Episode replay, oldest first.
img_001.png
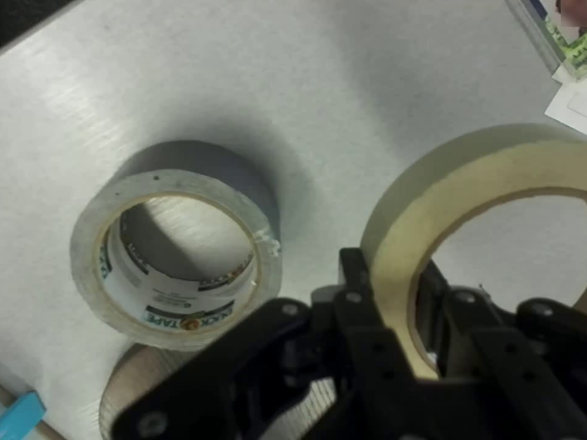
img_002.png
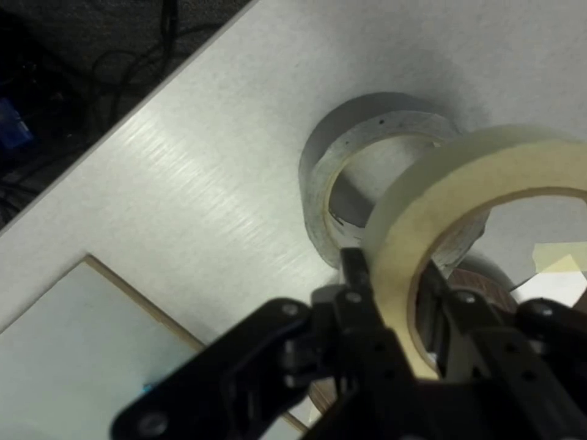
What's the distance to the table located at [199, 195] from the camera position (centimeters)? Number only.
28.8
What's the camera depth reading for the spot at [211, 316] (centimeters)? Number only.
33.2
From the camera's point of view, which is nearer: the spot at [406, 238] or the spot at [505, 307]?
spot at [406, 238]
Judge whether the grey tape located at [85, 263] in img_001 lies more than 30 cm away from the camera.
no
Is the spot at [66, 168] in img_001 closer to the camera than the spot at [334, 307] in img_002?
no
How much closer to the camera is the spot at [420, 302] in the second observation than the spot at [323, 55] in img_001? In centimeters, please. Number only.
8.4
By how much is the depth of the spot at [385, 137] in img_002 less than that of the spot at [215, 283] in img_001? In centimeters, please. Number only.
4.7
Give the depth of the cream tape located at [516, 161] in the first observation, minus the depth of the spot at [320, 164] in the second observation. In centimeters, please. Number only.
-10.0
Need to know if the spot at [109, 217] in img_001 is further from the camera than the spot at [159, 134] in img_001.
no
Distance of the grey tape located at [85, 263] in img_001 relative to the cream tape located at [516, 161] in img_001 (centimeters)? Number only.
18.9
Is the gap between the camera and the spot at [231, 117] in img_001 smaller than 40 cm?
yes
